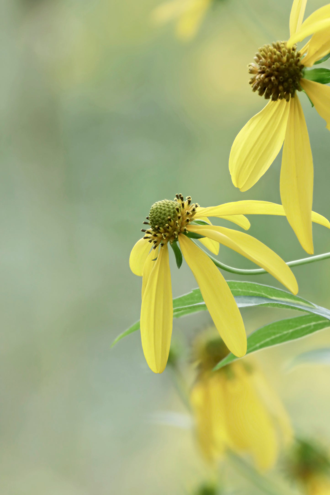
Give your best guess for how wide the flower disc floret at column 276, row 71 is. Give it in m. About 0.016 m across.
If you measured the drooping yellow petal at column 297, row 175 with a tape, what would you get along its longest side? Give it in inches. Around 1.4 in long.
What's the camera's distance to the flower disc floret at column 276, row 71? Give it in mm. 172 mm or so.
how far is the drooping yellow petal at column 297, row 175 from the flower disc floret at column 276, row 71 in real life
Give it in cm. It's about 3.1 cm.
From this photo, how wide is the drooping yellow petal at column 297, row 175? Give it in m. Roughly 0.007 m.
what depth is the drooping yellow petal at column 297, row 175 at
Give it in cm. It's 15.9 cm away.
